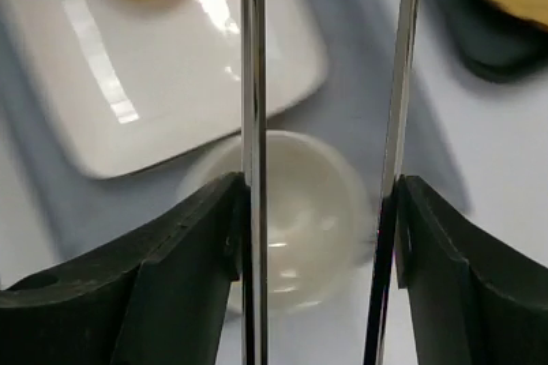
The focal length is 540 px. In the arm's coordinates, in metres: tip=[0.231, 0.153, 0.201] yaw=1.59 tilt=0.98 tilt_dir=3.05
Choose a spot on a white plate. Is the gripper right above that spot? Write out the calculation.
White plate: at (139, 83)
Spot straight below the gripper: (292, 179)
Error right in the image ≈ -0.085 m
Error up in the image ≈ 0.054 m
Image right, in the arm's axes = (cos(yaw), sin(yaw)) = (cos(1.59), sin(1.59)) = (-0.019, 1.000)
Image up, in the arm's axes = (-sin(yaw), cos(yaw)) = (-1.000, -0.019)
Move = error right × image right + error up × image up = -0.085 × (-0.019, 1.000) + 0.054 × (-1.000, -0.019) = (-0.052, -0.086) m
New position = tip + move = (0.231, 0.153) + (-0.052, -0.086) = (0.179, 0.067) m
Length of the move = √((-0.052)² + (-0.086)²) = 0.100 m
Lined up (within 0.02 m)? 0.100 ≥ 0.02, so no
